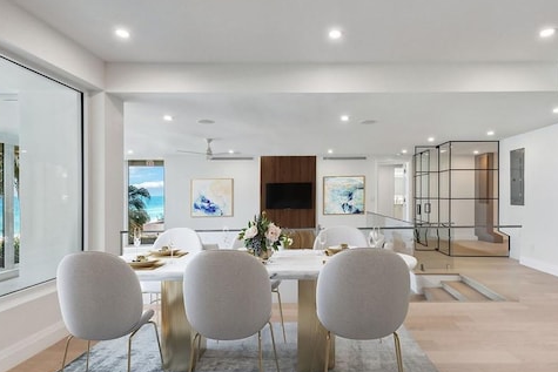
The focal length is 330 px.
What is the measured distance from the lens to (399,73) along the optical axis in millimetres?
3378

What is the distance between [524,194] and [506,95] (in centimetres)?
338

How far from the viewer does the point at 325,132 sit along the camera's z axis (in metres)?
5.76

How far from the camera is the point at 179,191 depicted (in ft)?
32.2

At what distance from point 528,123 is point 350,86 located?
3.57 metres

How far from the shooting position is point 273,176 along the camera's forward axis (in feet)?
31.5

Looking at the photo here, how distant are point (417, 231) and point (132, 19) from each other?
4591 mm

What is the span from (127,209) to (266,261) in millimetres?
8238

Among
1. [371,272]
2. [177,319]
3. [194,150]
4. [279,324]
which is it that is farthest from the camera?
[194,150]

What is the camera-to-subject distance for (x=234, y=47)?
307 centimetres

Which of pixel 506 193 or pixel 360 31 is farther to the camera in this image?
pixel 506 193

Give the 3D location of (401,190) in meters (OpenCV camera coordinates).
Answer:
(4.21, 0.16, 11.17)

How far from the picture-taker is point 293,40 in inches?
114

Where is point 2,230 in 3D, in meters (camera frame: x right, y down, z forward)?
(-2.49, 0.40, 3.07)

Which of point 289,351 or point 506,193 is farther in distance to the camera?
point 506,193

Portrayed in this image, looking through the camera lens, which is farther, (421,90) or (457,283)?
(457,283)

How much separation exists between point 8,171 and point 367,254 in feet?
10.7

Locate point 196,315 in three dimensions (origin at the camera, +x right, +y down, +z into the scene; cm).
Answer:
(-47, 74, 190)

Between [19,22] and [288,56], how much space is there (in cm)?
214

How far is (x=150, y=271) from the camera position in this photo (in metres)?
2.16

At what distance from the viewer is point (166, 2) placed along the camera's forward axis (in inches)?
93.3

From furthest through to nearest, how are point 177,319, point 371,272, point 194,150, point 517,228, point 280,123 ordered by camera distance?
point 194,150 → point 517,228 → point 280,123 → point 177,319 → point 371,272

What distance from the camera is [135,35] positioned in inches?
114
